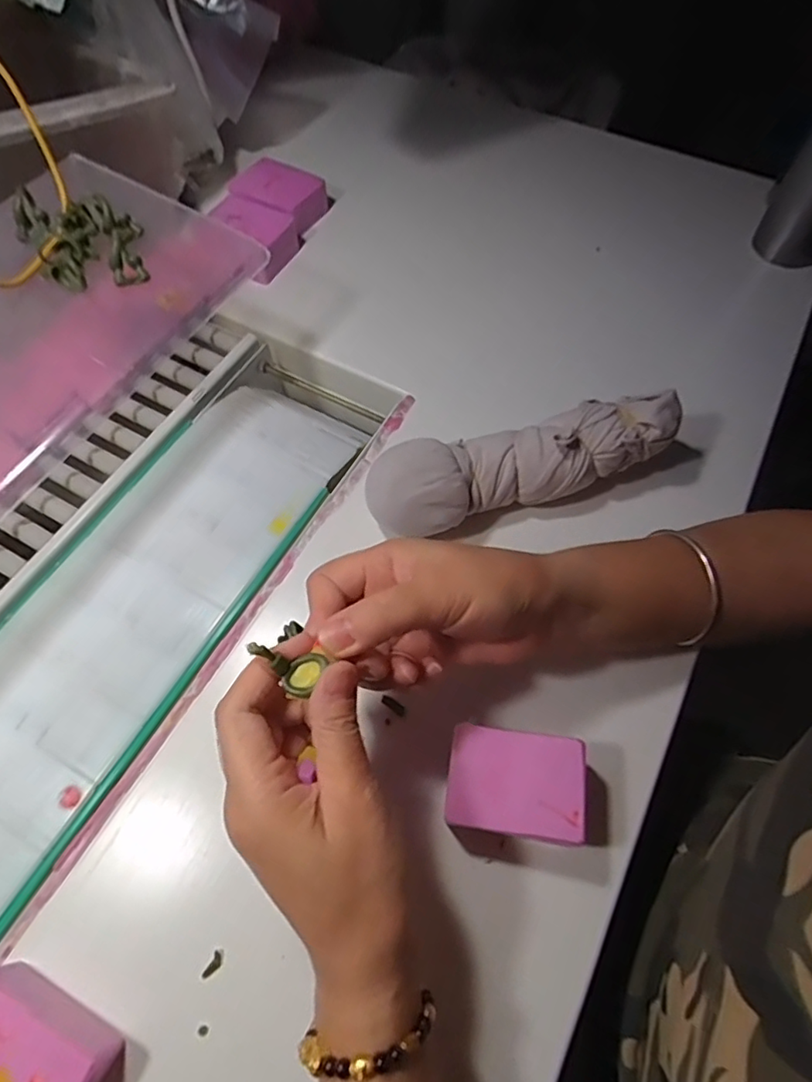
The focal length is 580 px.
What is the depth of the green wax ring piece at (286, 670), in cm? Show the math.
Endpoints: (248, 652), (330, 661)
Real size ≈ 3.5 cm
Size in the image = sqrt((330 - 248)^2 + (661 - 652)^2) = 82 px
Distance from the camera = focal length * real size / size in the image = 580 * 3.5 / 82 = 24.8 cm
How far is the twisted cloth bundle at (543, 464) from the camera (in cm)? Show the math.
Endpoints: (365, 502), (680, 424)
Real size ≈ 21.3 cm
Size in the image = sqrt((680 - 365)^2 + (502 - 424)^2) = 325 px
Distance from the camera = focal length * real size / size in the image = 580 * 21.3 / 325 = 38.0 cm
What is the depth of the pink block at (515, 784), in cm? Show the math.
Endpoints: (448, 772), (586, 792)
Real size ≈ 7.3 cm
Size in the image = sqrt((586 - 448)^2 + (792 - 772)^2) = 139 px
Distance from the camera = focal length * real size / size in the image = 580 * 7.3 / 139 = 30.5 cm
